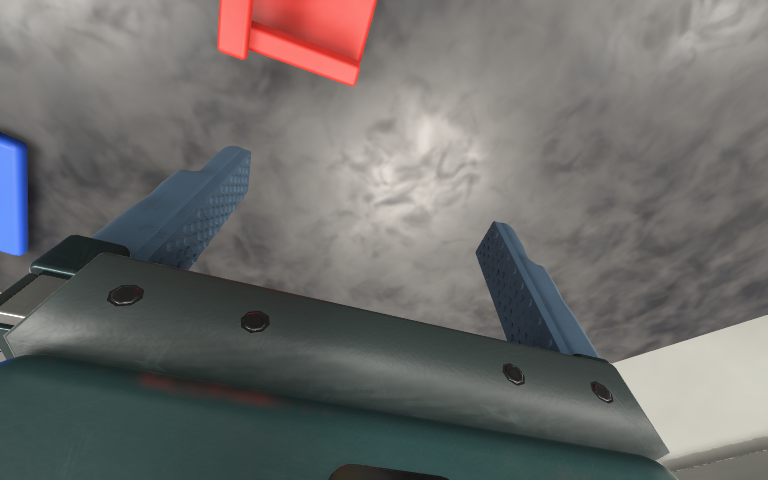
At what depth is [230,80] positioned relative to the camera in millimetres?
260

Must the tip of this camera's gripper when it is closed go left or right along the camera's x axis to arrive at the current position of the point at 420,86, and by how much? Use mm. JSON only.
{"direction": "right", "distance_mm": 34}

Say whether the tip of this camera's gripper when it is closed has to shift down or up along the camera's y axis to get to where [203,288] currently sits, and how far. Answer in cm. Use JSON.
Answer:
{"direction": "down", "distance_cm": 2.4}

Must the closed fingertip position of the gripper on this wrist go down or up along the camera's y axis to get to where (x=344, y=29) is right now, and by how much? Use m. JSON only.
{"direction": "up", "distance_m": 0.136}

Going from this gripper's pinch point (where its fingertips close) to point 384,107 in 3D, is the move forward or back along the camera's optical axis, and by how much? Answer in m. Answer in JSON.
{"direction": "forward", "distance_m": 0.126}

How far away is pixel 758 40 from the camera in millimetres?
264

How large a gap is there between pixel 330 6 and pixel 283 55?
0.053 m

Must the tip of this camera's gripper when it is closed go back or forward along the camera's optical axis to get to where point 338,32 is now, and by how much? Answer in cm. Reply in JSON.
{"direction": "forward", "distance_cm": 8.7}

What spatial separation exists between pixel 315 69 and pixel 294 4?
0.169ft

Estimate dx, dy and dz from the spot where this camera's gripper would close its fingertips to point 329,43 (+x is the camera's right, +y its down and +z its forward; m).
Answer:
(-0.035, -0.129, 0.091)

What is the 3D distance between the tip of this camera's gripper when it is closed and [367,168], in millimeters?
164

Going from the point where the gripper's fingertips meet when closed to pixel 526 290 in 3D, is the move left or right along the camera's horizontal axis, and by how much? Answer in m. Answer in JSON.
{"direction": "right", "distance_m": 0.055}

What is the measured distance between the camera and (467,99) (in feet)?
0.911

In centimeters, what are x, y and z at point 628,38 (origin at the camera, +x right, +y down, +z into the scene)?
(19.1, -15.7, 25.8)

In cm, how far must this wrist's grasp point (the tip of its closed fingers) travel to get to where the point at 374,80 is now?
16.0

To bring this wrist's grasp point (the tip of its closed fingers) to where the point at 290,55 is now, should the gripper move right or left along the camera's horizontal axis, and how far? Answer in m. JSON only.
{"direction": "left", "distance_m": 0.057}

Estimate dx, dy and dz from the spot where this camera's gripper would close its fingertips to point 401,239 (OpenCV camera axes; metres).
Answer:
(0.023, 0.015, 0.204)

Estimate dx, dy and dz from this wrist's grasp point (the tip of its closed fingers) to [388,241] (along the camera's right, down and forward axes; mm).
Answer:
(9, 17, 204)

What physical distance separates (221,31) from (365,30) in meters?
0.097

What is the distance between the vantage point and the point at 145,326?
51 mm
